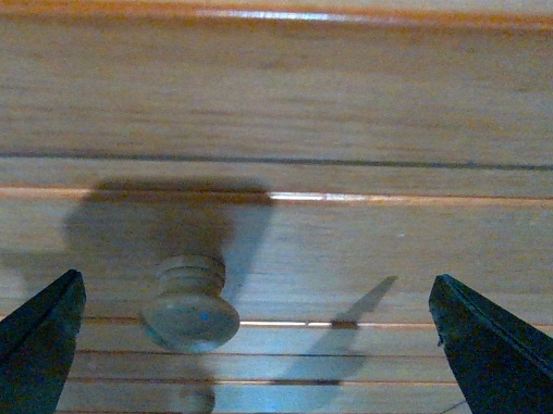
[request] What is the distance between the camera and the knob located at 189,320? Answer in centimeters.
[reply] 9.6
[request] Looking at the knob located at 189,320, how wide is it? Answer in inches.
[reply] 0.7
